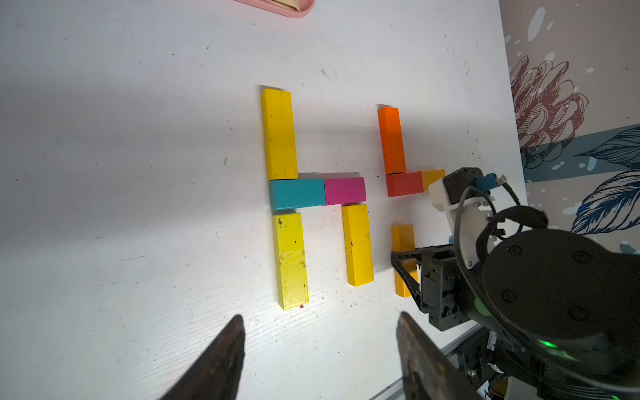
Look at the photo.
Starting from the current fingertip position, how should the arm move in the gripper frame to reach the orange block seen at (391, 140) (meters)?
Right by 0.101 m, up by 0.012 m, forward by 0.249 m
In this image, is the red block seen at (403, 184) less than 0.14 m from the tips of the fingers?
No
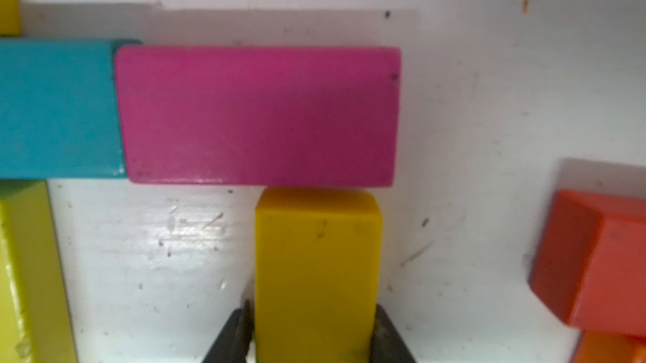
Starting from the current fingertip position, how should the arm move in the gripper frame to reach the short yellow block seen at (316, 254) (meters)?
Right by 0.003 m, up by 0.033 m, back by 0.007 m
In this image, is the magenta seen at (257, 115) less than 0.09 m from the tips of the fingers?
Yes
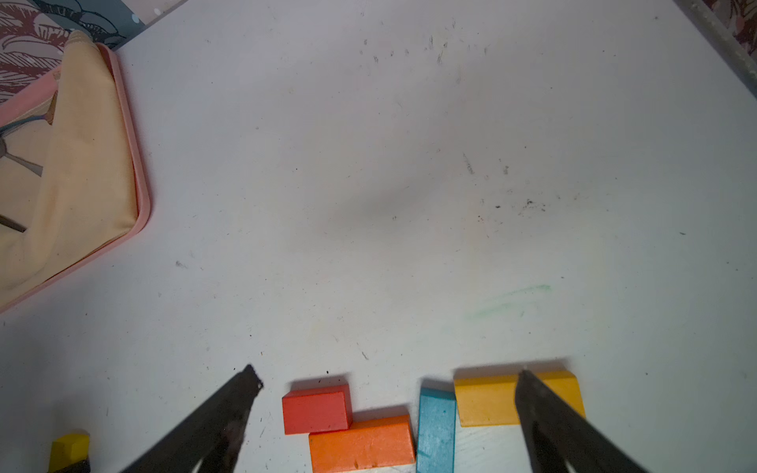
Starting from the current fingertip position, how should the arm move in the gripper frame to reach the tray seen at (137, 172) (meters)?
Left by 0.287 m, up by 0.010 m, forward by 0.246 m
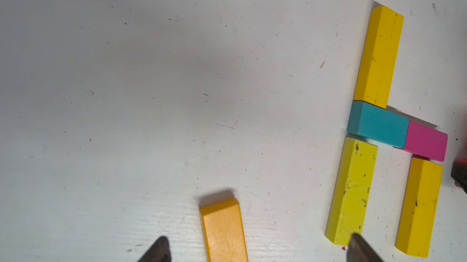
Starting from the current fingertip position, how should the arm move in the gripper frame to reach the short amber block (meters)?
Left by 0.022 m, down by 0.084 m, forward by 0.059 m
